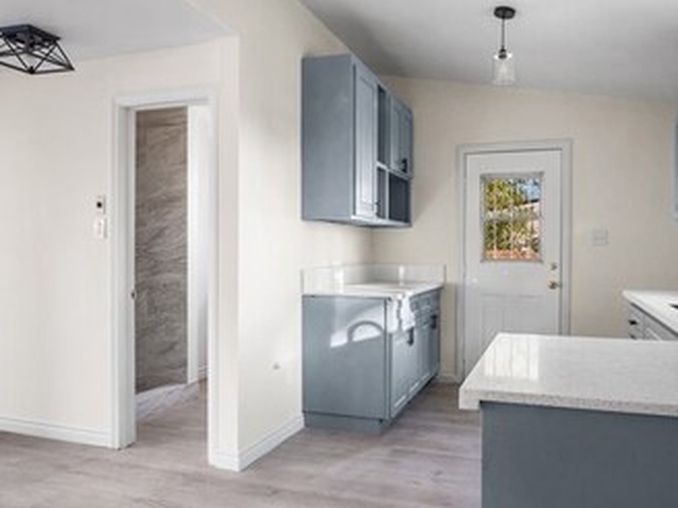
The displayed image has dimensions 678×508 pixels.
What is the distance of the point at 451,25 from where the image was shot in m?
3.73

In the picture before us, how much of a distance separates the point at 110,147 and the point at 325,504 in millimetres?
2404

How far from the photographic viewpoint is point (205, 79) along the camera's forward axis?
3.33 metres

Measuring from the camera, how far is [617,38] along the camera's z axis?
347 cm

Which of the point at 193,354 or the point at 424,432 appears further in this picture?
the point at 193,354

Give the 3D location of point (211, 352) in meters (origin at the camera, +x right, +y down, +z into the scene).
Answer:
(-0.69, 0.54, 3.25)

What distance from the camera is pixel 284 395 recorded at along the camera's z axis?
3723 millimetres

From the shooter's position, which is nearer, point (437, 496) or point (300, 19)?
point (437, 496)

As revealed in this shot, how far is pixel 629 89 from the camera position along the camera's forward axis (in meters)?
4.45

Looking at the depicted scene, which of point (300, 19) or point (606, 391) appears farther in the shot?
point (300, 19)

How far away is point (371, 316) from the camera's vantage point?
12.5 feet

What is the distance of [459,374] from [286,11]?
11.0ft

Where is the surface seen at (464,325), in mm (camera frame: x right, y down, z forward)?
(1152, 648, 5173)

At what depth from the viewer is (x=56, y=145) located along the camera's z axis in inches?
148

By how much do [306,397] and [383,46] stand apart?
106 inches

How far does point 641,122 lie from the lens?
466cm

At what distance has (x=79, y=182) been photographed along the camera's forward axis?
3.68 m

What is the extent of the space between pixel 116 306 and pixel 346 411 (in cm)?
159

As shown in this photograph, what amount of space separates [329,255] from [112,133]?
172cm

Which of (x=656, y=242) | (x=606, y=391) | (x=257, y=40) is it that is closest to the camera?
(x=606, y=391)

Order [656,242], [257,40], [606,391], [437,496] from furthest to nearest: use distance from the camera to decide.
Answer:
[656,242], [257,40], [437,496], [606,391]

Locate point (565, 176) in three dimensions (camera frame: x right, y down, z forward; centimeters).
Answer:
(197, -67, 485)

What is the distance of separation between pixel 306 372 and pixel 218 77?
1977mm
